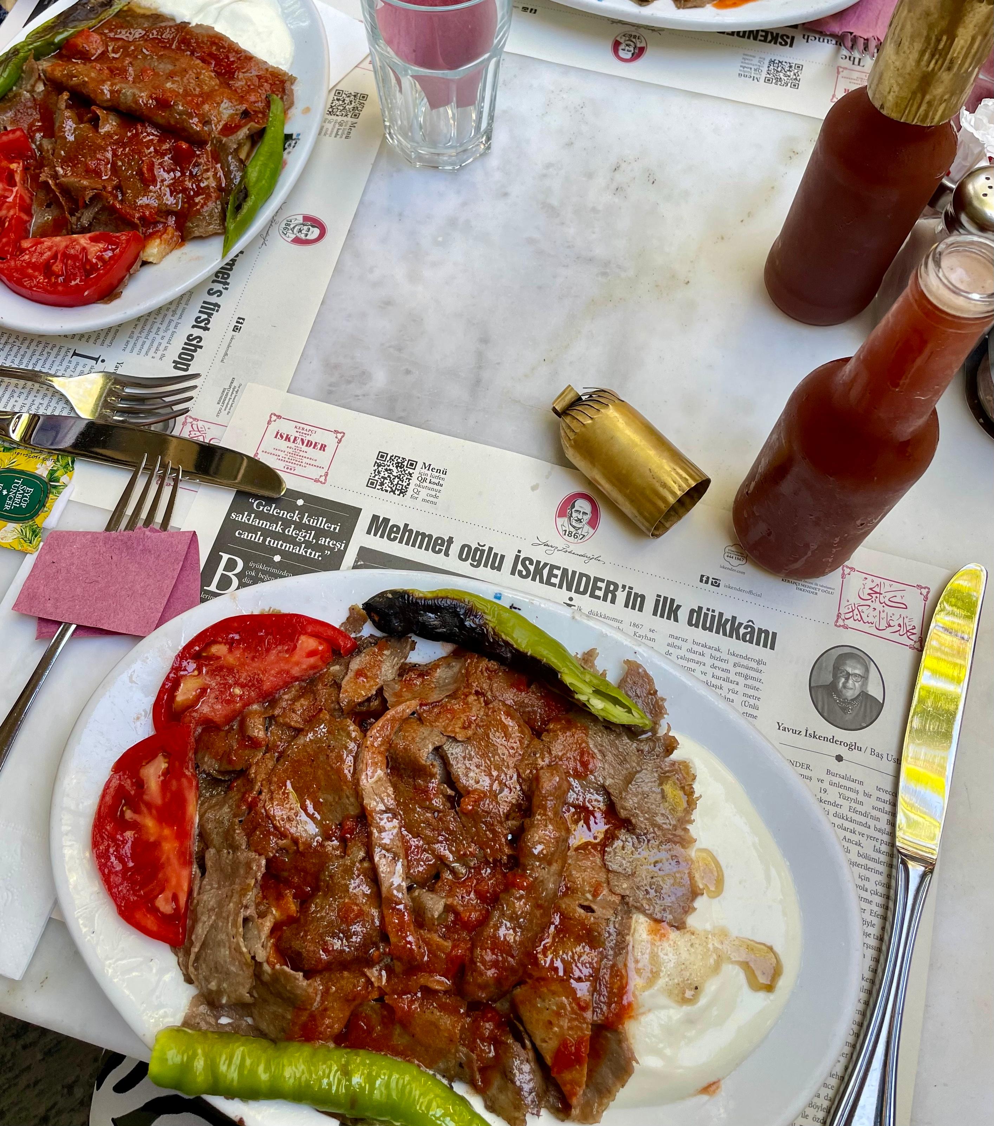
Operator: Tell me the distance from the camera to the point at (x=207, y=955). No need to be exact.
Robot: 372 millimeters
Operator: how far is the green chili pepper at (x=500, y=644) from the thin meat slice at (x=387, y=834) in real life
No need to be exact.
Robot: 74 millimeters
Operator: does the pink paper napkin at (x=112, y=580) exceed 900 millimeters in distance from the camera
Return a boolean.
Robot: false
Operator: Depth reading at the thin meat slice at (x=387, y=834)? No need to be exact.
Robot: 380 millimeters
